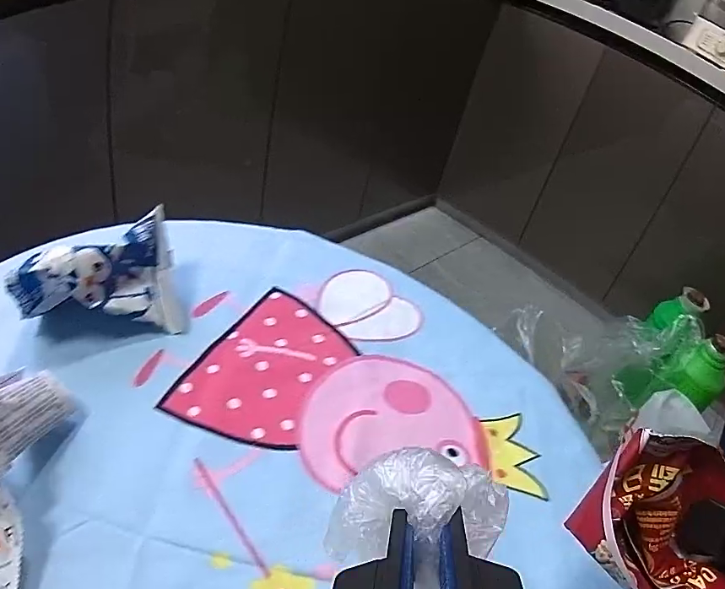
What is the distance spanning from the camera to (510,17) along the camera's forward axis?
123.4cm

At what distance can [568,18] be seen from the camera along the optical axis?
1.132 meters

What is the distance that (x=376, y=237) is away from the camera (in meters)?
1.478

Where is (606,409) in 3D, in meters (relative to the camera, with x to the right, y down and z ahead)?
(0.483, 0.216, 0.932)

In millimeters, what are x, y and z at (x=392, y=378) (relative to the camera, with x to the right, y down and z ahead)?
(18, 53, 324)

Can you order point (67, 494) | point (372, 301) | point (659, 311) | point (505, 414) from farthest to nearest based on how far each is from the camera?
point (659, 311) → point (372, 301) → point (505, 414) → point (67, 494)

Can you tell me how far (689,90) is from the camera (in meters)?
0.982

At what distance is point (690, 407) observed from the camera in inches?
31.63

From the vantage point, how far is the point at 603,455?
0.920m

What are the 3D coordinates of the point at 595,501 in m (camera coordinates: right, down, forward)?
(0.073, 0.063, 0.141)

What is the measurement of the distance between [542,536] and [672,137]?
3.777 feet

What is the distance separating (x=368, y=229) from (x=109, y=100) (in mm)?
895

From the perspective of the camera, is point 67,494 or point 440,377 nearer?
point 67,494

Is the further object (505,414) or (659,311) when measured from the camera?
(659,311)

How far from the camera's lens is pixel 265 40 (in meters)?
0.845

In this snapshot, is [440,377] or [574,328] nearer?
[440,377]

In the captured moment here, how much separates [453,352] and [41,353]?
11.05 inches

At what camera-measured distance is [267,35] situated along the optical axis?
33.20 inches

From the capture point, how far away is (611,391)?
0.919m

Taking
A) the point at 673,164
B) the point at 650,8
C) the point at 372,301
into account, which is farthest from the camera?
the point at 650,8

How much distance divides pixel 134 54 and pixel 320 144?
0.512m

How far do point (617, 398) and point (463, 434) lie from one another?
752 millimetres

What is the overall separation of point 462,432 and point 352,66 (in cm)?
94.2
